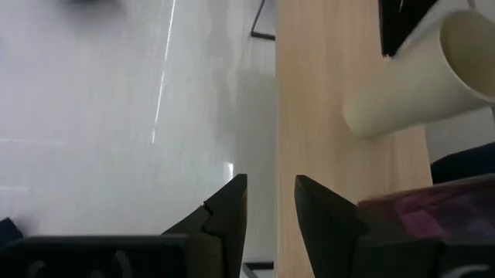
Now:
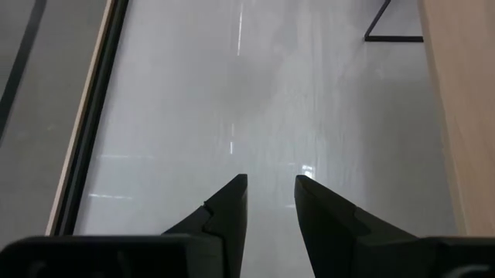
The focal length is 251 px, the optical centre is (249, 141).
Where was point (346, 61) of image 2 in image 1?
[231, 53]
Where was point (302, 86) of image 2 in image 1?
[185, 71]
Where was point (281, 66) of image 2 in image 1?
[166, 48]
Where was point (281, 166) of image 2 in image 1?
[153, 148]
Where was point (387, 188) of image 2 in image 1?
[252, 173]
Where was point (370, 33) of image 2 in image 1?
[254, 29]
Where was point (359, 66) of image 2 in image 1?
[242, 59]
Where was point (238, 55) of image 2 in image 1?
[120, 30]
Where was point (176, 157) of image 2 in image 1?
[30, 132]
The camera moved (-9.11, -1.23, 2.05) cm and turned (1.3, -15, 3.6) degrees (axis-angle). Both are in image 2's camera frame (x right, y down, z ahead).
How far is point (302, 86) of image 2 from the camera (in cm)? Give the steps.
Match in image 1: (185, 71)
Lens distortion: small
Without the rotation = (185, 71) rotated by (-1.3, 15, -3.6) degrees = (248, 81)
Disparity in x = 248 − 302 = -54 px
Pixels from centre = 248 − 249 = -1 px
Depth = (focal length × move right − pixels from centre × move ahead) ÷ disparity = (251 × (-9.11) − (-1) × 2.05) ÷ (-54) = (-2286.61 − (-2.05)) ÷ (-54) = -2284.56 ÷ (-54) = 42.3 cm
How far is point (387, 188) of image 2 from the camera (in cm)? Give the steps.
Match in image 1: (252, 173)
Lens distortion: small
Without the rotation = (252, 173) rotated by (-1.3, 15, -3.6) degrees = (322, 178)
Disparity in x = 322 − 387 = -65 px
Pixels from centre = 322 − 249 = 73 px
Depth = (focal length × move right − pixels from centre × move ahead) ÷ disparity = (251 × (-9.11) − 73 × 2.05) ÷ (-65) = (-2286.61 − 149.65) ÷ (-65) = -2436.26 ÷ (-65) = 37.5 cm
